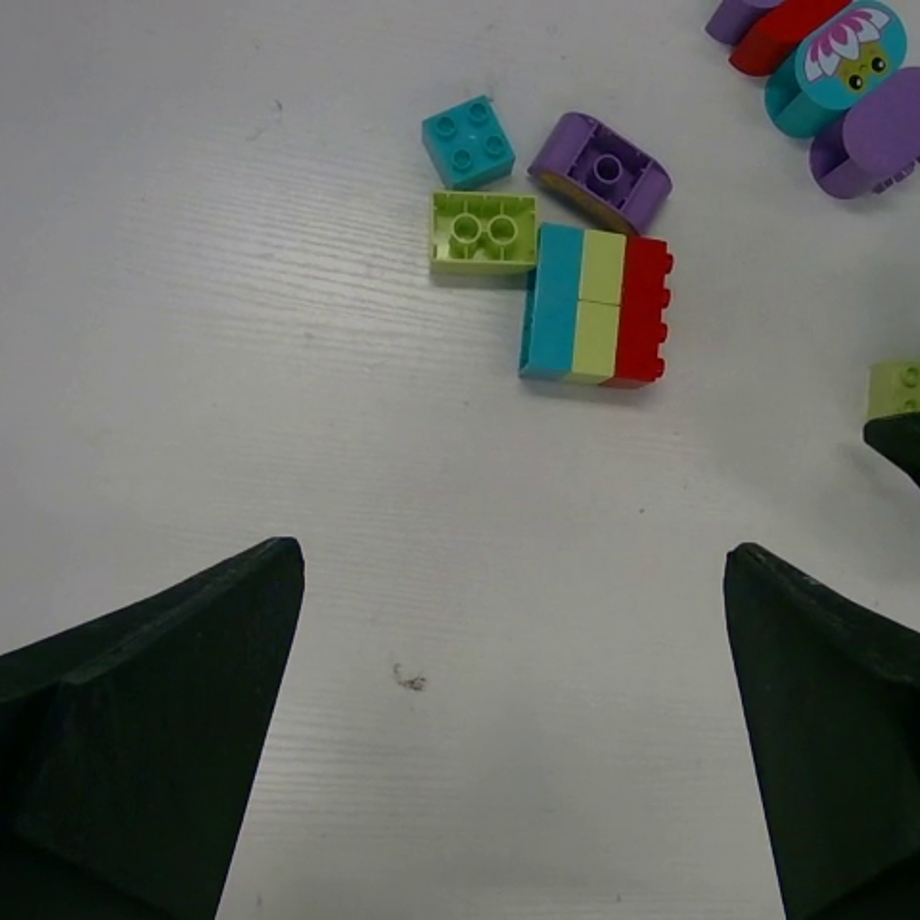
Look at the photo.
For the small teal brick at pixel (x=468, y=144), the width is 3.3 cm.
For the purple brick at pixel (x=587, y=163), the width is 3.7 cm.
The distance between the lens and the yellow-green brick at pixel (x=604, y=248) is 32.6 cm.
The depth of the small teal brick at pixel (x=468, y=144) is 32.9 cm.
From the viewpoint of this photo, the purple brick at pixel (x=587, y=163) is 34.0 cm away.
